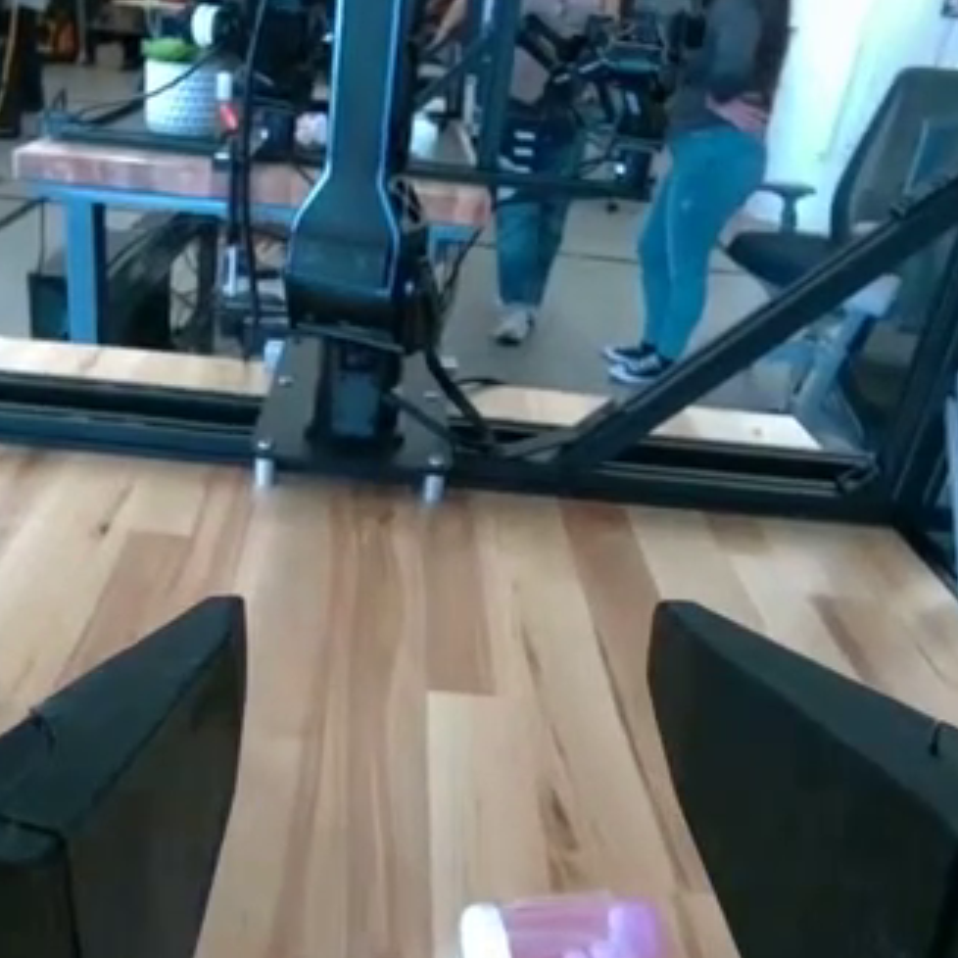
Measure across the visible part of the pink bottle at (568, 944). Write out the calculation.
Real size ≈ 6.6 cm
Edges: (463, 954), (659, 936)
Apparent size = sqrt((659 - 463)^2 + (954 - 936)^2) = 197 px
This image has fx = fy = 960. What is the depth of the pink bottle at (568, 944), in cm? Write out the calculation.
Distance = focal length * real size / apparent size = 960 * 6.6 / 197 = 32.2 cm
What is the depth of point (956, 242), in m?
0.54
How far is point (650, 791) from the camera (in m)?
0.39
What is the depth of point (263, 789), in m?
0.37
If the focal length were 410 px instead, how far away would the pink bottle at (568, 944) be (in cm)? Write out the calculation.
Distance = focal length * real size / apparent size = 410 * 6.6 / 197 = 13.7 cm
